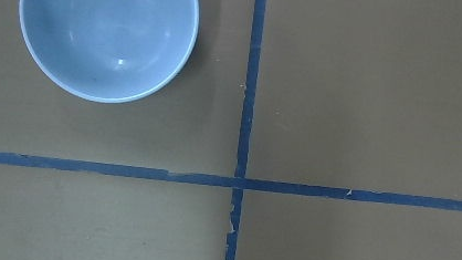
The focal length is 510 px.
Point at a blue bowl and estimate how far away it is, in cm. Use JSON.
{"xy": [108, 0], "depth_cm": 43.2}
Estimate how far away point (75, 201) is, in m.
0.460
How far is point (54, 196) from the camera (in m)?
0.459
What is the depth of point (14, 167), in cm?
45.4
